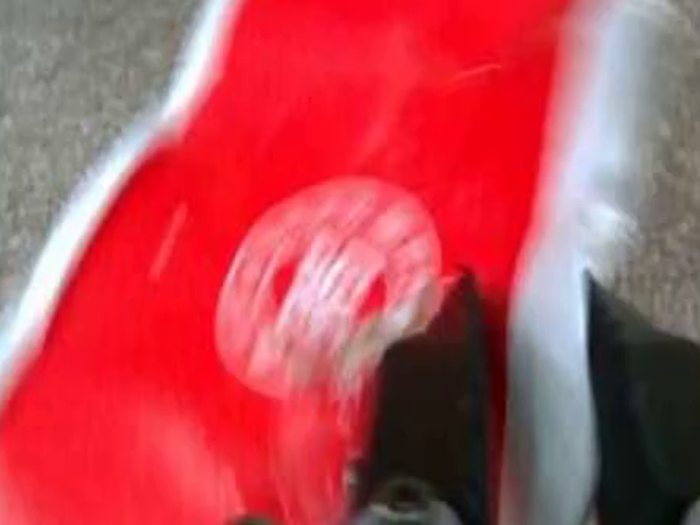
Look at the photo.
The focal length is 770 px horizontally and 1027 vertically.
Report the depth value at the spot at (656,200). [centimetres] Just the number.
22.6
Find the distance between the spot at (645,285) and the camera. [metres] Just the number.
0.212
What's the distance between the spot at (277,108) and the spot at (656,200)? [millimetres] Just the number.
126
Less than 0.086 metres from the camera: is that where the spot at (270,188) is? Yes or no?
No
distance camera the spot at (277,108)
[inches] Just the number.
6.4
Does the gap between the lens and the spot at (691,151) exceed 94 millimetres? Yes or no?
Yes
